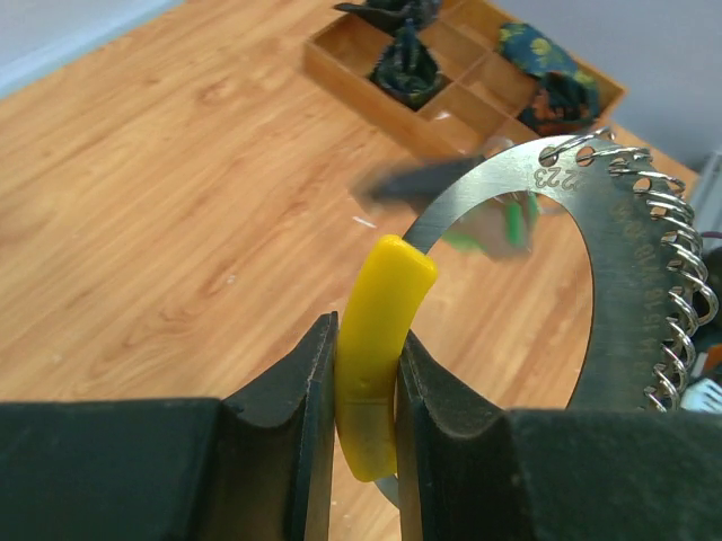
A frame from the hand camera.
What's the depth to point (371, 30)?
about 57.4 centimeters
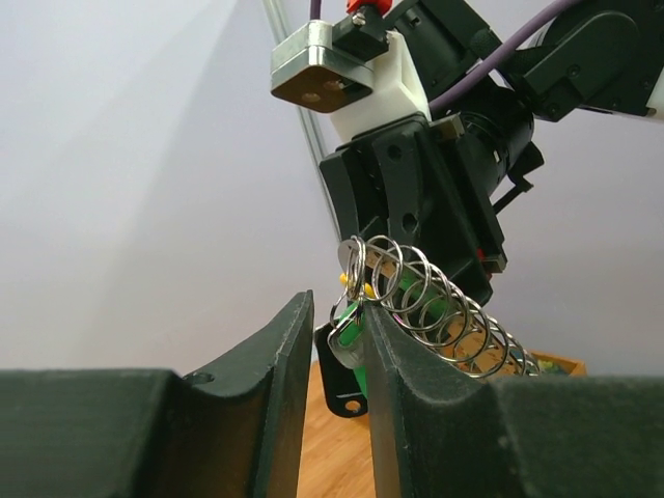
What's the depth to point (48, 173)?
about 68.3 centimeters
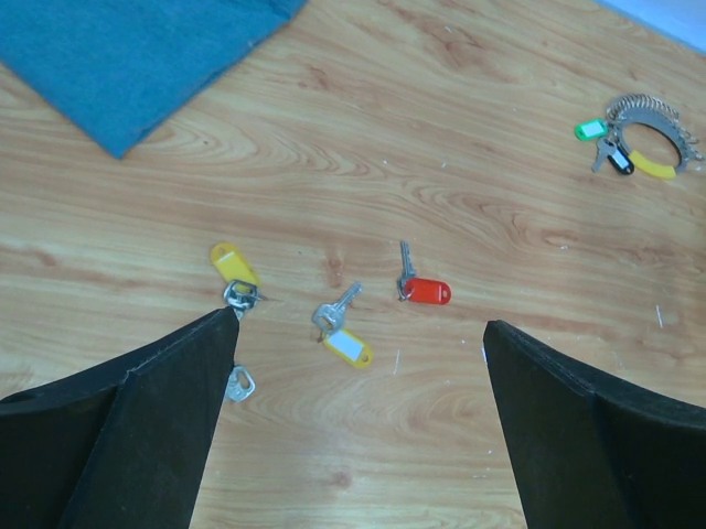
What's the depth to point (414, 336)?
about 38.7 centimeters
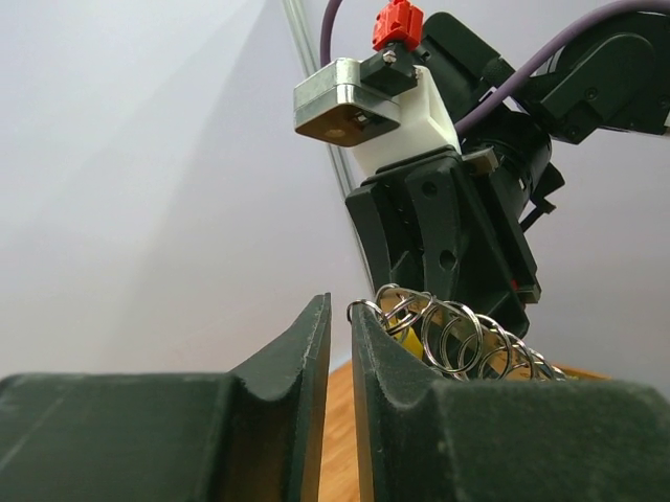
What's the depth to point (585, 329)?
about 69.8 centimeters
